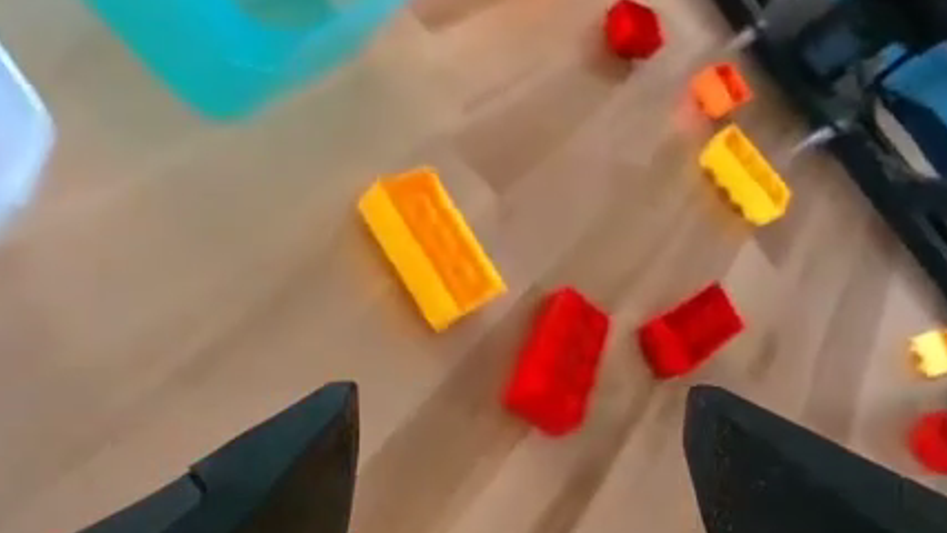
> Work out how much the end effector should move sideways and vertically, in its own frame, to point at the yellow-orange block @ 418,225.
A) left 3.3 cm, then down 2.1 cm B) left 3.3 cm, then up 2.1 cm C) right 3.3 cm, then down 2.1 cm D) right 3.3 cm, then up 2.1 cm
A
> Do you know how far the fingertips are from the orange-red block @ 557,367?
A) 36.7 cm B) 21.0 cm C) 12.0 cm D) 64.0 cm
B
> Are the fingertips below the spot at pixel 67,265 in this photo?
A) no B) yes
B
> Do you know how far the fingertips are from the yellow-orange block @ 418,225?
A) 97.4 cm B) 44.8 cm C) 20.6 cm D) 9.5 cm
C
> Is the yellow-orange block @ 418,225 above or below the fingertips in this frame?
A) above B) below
A
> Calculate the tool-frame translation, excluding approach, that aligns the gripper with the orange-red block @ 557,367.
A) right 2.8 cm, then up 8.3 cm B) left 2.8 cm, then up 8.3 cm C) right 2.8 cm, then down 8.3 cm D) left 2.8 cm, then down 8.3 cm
C
